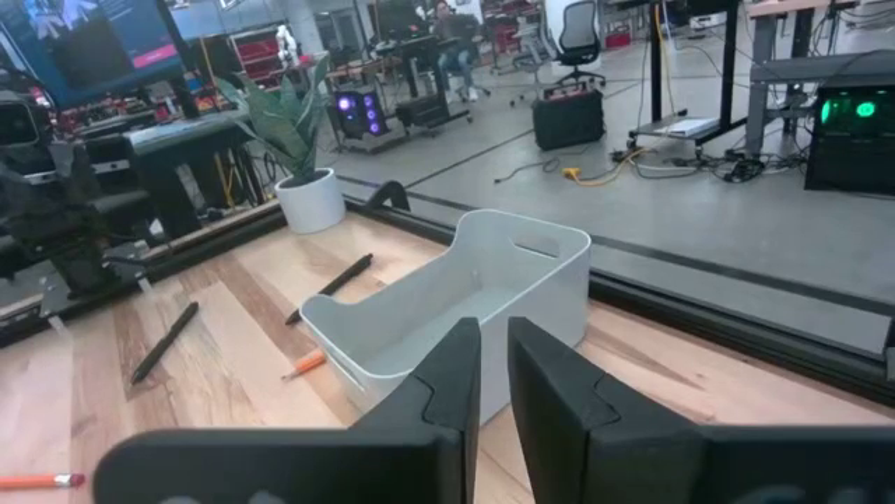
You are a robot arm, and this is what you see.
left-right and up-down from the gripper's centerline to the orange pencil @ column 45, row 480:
left by 0.316 m, down by 0.223 m
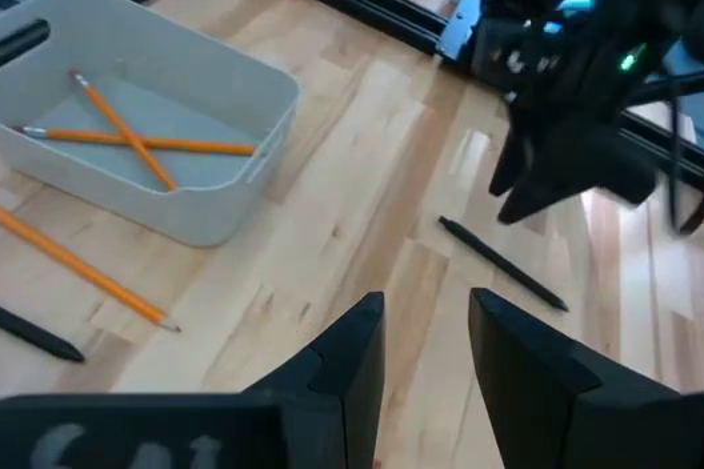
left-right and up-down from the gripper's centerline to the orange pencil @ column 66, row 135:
left by 0.260 m, up by 0.014 m
